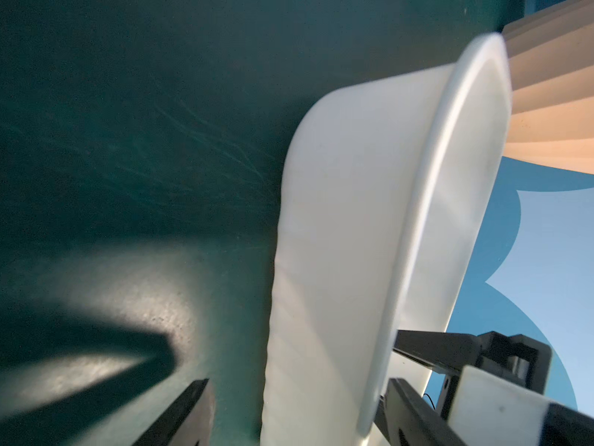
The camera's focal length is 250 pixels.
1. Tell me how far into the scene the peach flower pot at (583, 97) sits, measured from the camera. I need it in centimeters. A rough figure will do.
roughly 25 centimeters
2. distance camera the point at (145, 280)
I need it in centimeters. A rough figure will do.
roughly 8 centimeters
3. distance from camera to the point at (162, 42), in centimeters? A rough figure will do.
roughly 7 centimeters
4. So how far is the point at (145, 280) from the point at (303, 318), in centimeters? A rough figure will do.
roughly 6 centimeters
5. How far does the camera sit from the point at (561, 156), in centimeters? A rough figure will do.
roughly 29 centimeters
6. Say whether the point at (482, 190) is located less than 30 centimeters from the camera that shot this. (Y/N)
Y
